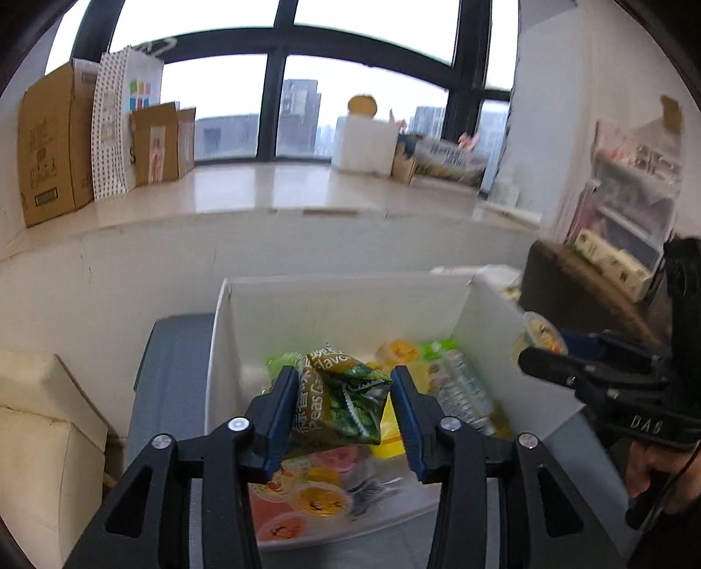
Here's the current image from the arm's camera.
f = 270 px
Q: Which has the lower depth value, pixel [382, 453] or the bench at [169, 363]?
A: pixel [382, 453]
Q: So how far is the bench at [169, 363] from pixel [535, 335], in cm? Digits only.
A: 36.7
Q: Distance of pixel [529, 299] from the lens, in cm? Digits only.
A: 69.9
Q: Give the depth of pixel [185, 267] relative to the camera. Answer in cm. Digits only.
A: 36.5
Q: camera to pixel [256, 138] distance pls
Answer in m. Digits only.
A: 0.745
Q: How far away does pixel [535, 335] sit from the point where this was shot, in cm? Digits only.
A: 14.2
